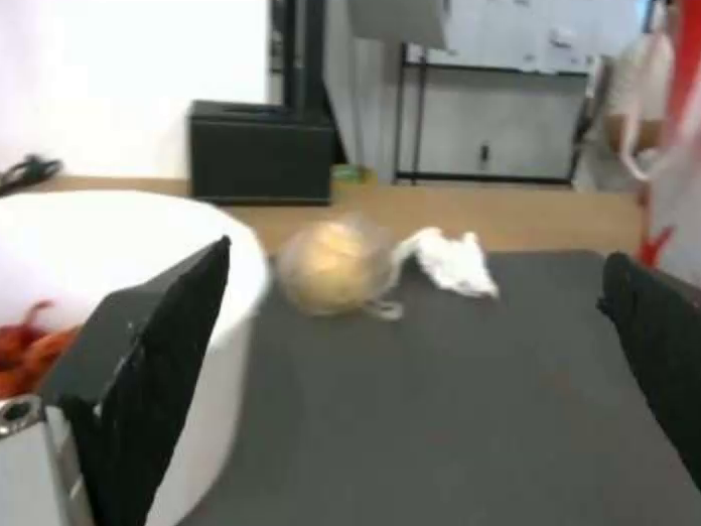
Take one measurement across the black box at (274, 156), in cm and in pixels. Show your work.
Actual size ≈ 19.6 cm
Endpoints: (189, 151), (332, 160)
Apparent size = sqrt((332 - 189)^2 + (160 - 151)^2) = 143 px
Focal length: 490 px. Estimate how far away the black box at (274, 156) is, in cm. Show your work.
Distance from the camera = focal length * actual size / apparent size = 490 * 19.6 / 143 = 67.2 cm
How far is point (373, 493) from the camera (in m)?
0.30
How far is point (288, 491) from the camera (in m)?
0.30
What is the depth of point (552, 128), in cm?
354.3
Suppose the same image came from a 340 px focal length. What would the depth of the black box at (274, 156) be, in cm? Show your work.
Distance from the camera = focal length * actual size / apparent size = 340 * 19.6 / 143 = 46.6 cm
